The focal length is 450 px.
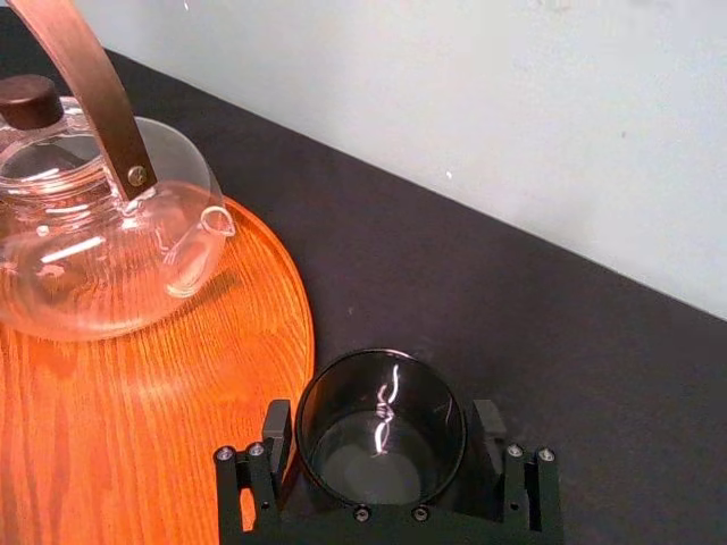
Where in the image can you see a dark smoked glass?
[381, 432]

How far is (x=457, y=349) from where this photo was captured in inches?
10.32

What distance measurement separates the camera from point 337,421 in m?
0.21

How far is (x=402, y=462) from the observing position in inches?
7.75

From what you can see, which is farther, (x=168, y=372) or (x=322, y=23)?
(x=322, y=23)

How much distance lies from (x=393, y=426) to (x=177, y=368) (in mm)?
126

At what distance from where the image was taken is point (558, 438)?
22.7 cm

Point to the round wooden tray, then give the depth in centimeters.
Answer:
(172, 432), 22.3 centimeters

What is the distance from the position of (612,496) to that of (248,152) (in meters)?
0.36

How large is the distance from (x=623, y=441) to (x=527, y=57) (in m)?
0.22

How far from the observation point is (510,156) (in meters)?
0.30

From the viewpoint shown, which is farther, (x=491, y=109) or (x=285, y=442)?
(x=491, y=109)

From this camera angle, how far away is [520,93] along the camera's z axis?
27.5 centimetres

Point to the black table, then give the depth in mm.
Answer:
[477,295], 289 mm

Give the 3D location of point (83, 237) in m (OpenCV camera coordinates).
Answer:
(-0.136, -0.020, 0.213)

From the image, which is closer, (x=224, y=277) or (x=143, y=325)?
(x=143, y=325)

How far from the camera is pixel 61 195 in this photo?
0.680 feet

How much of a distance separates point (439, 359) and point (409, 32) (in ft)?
0.70

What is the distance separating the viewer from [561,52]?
248mm

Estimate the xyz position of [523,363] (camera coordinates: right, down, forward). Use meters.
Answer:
(0.090, 0.049, 0.256)
